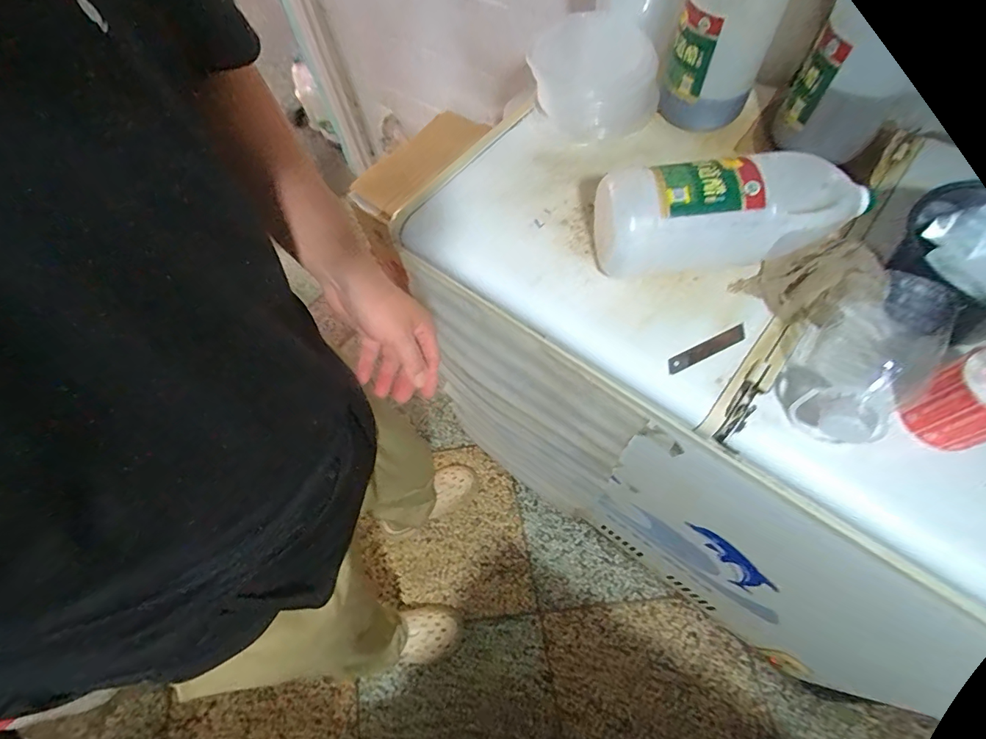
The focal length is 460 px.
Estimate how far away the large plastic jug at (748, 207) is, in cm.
46.7
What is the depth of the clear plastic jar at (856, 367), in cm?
40.5
